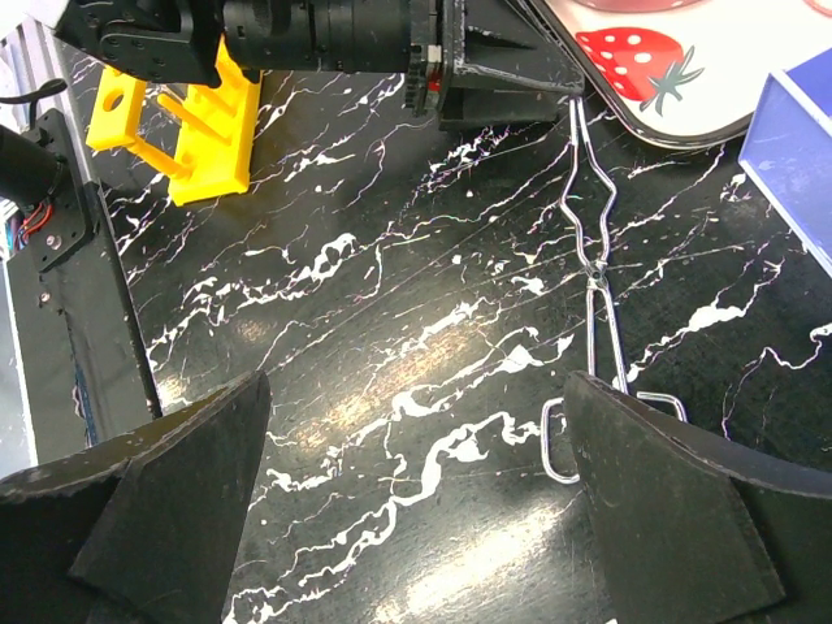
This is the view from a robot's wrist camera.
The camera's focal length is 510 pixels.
Input: Should a centred tool travel away from or towards the left side of the frame to grab the blue bin seen at x=787, y=150?
(A) away from (B) towards
Output: (A) away from
Input: Would the centre of the photo get closer to the blue bin seen at x=787, y=150 if the blue bin seen at x=787, y=150 were nudged slightly leftward?
(A) yes (B) no
Output: (A) yes
